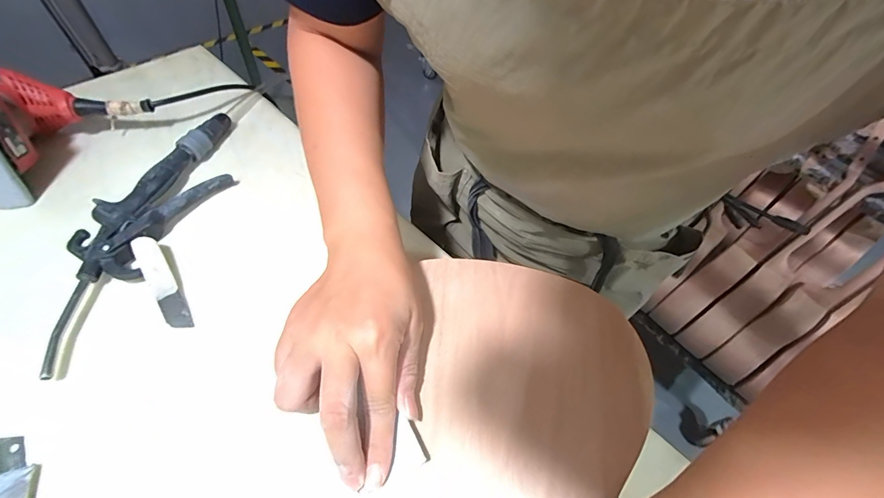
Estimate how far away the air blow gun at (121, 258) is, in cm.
38.2
